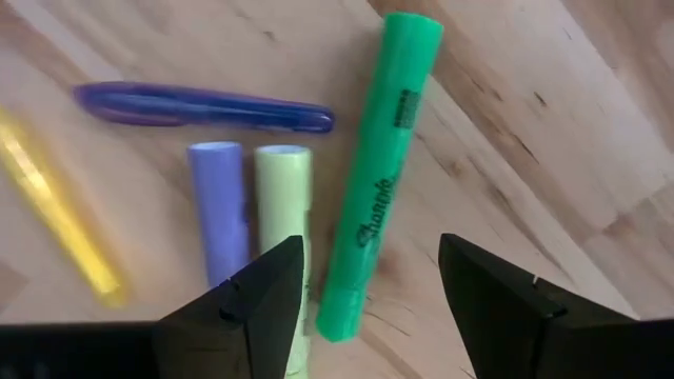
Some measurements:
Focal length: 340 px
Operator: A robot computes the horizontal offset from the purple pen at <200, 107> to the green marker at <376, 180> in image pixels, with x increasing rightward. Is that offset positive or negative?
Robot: Positive.
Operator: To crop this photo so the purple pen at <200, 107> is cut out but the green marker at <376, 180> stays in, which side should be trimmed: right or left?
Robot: Left.
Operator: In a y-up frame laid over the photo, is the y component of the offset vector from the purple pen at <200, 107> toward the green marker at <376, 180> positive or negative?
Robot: Negative.
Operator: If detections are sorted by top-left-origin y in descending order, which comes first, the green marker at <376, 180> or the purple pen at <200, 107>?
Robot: The green marker.
